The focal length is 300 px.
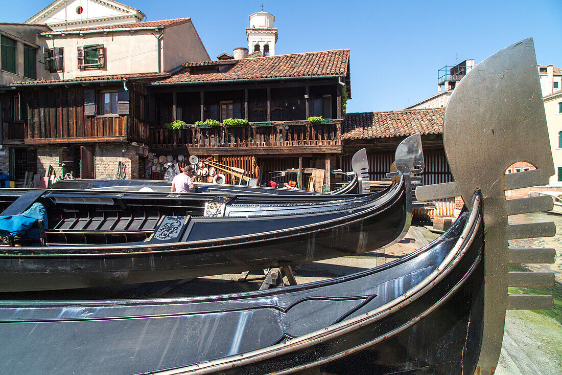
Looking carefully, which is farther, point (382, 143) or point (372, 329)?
point (382, 143)

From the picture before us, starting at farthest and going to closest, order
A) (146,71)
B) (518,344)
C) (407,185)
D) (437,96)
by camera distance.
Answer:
(437,96), (146,71), (407,185), (518,344)

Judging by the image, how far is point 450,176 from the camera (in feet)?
35.6

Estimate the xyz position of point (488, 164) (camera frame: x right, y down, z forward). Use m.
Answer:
(1.01, -0.11, 1.48)

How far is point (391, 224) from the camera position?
4191 millimetres

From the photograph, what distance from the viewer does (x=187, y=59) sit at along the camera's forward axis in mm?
15750

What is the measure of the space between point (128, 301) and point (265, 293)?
0.90 metres

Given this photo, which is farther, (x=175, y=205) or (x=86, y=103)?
(x=86, y=103)

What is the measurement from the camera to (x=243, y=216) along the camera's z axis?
13.7ft

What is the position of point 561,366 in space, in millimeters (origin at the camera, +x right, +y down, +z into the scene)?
(2646, 1685, 2873)

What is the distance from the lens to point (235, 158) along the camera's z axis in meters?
11.5

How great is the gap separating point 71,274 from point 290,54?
1285 centimetres

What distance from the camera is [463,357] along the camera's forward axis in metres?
1.53

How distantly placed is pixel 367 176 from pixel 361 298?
5.61 meters

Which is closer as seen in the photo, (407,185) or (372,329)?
(372,329)

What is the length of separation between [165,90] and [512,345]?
12952 millimetres

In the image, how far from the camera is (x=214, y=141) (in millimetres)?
11570

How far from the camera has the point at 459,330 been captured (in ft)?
4.94

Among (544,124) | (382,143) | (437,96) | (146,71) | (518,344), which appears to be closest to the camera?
(544,124)

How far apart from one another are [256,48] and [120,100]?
17.6 metres

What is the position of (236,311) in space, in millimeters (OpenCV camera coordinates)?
(-272, 760, 1875)

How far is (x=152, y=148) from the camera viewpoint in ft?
39.4

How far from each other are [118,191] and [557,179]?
29.3m
